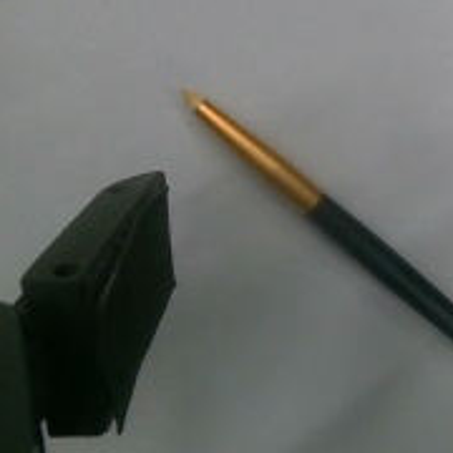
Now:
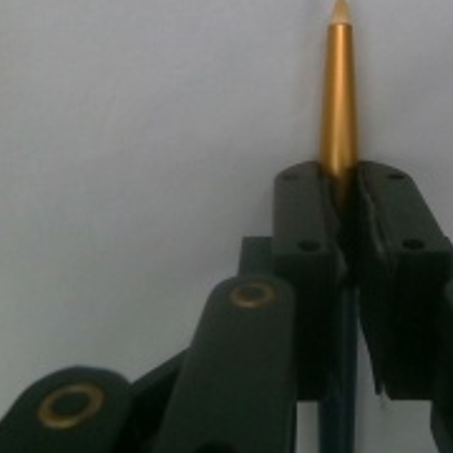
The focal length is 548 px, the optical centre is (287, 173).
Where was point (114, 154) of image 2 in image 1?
[89, 154]
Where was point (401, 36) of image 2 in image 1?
[333, 92]
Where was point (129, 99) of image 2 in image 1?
[110, 110]
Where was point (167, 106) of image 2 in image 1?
[141, 120]
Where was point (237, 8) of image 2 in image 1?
[209, 52]
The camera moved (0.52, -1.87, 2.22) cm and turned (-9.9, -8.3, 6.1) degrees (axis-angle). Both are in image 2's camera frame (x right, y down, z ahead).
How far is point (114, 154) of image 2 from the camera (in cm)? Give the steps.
In image 1: (89, 154)
Lens distortion: small
Corrected for the turn = (89, 154) rotated by (9.9, 8.3, -6.1) degrees = (166, 77)
Disparity in y = 77 - 154 = -77 px
Pixels from centre = 77 - 173 = -96 px
Depth = (focal length * move down - pixels from centre * move ahead) / disparity = (548 * (-1.87) - (-96) * 2.22) / (-77) = (-1024.76 - (-213.12)) / (-77) = -811.64 / (-77) = 10.5 cm
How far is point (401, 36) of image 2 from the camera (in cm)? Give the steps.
In image 1: (333, 92)
Lens distortion: small
Corrected for the turn = (333, 92) rotated by (9.9, 8.3, -6.1) degrees = (404, -21)
Disparity in y = -21 - 36 = -57 px
Pixels from centre = -21 - 173 = -194 px
Depth = (focal length * move down - pixels from centre * move ahead) / disparity = (548 * (-1.87) - (-194) * 2.22) / (-57) = (-1024.76 - (-430.68)) / (-57) = -594.08 / (-57) = 10.4 cm
